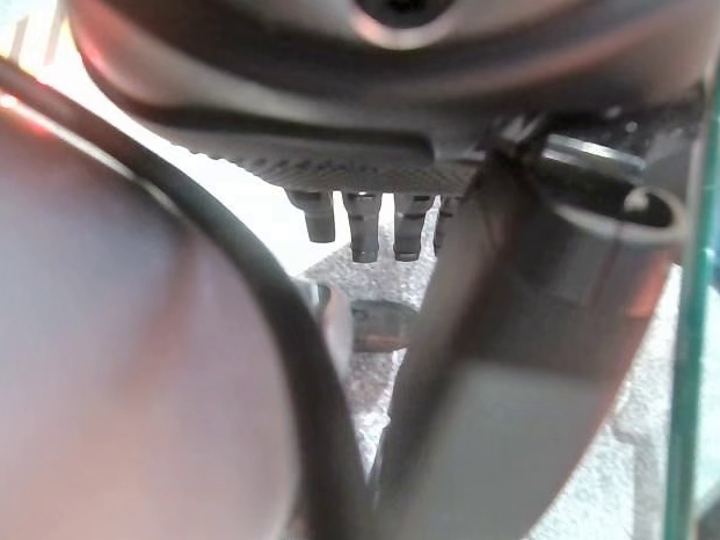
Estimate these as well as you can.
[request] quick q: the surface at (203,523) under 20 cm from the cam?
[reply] yes
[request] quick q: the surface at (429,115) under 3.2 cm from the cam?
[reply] no
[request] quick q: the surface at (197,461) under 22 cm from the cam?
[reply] yes
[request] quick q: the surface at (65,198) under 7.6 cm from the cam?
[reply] no
